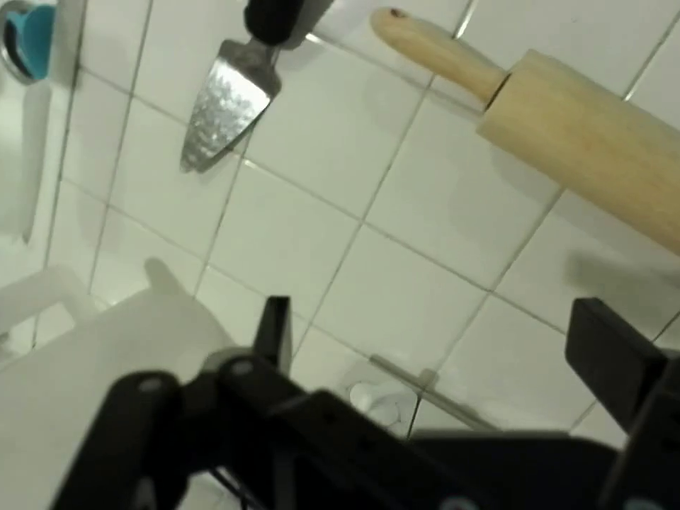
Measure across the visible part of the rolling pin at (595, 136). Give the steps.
Physical span ~ 6.0 cm
Edges: (566, 186), (619, 98)
Span in pixels = sqrt((619 - 566)**2 + (186 - 98)**2) = 103 px
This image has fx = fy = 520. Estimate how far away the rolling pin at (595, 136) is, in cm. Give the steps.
Distance = focal length * physical span / span in pixels = 520 * 6.0 / 103 = 30.3 cm
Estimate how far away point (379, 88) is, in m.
0.378
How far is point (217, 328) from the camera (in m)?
0.503
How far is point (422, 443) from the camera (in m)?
0.096
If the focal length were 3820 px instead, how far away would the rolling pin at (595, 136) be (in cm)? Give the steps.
Distance = focal length * physical span / span in pixels = 3820 * 6.0 / 103 = 222.5 cm
